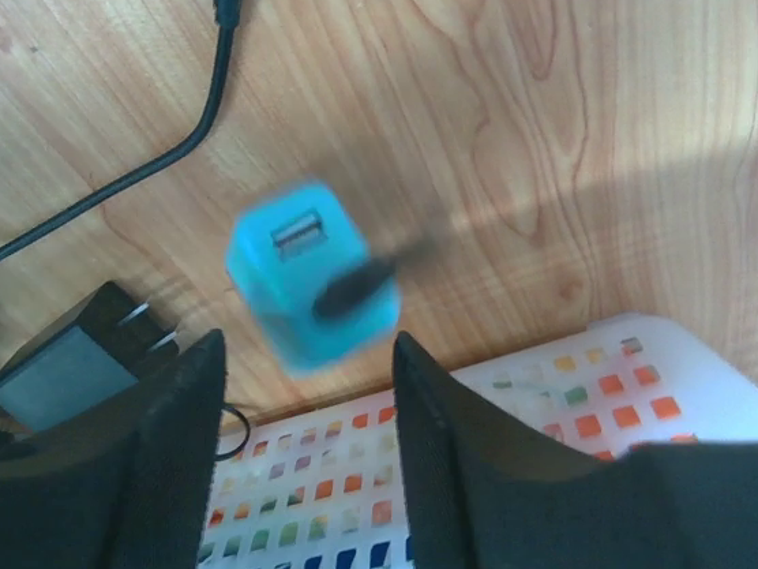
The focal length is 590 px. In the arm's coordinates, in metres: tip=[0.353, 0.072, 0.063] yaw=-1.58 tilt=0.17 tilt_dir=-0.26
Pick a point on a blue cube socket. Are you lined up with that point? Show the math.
Blue cube socket: pixel (271, 259)
Where the gripper would land: (308, 236)
Gap right in the image ~ -0.010 m
Gap up in the image ~ 0.010 m (measured in the arm's xy plane; from this camera angle, the point appears below the landing spot)
Image right, in the arm's axes = (cos(yaw), sin(yaw)) = (cos(-1.58), sin(-1.58)) = (-0.009, -1.000)
Image up, in the arm's axes = (-sin(yaw), cos(yaw)) = (1.000, -0.009)
Move = gap right * image right + gap up * image up = -0.010 * (-0.009, -1.000) + 0.010 * (1.000, -0.009) = (0.010, 0.010) m
Goal = tip + move = (0.353, 0.072) + (0.010, 0.010) = (0.363, 0.082) m
Length of the move = sqrt(0.010**2 + 0.010**2) = 0.014 m
Lined up (within 0.02 m)? 0.014 < 0.02, so yes
